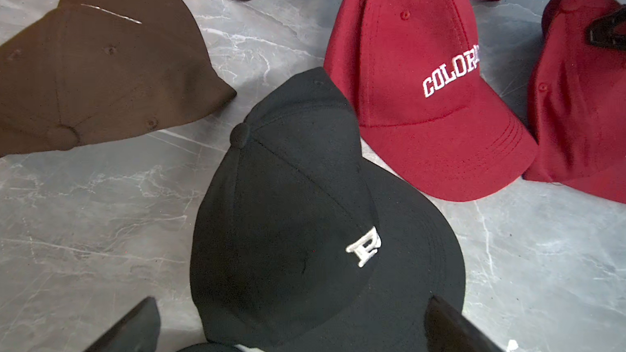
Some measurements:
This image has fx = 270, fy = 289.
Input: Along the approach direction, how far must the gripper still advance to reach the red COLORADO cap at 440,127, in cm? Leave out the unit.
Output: 17.9
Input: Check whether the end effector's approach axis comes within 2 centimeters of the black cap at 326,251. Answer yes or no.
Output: no
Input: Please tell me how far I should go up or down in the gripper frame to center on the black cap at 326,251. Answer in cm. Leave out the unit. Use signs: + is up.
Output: -3.6
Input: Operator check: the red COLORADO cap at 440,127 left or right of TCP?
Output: right
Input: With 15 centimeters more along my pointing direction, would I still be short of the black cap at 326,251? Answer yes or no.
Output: no
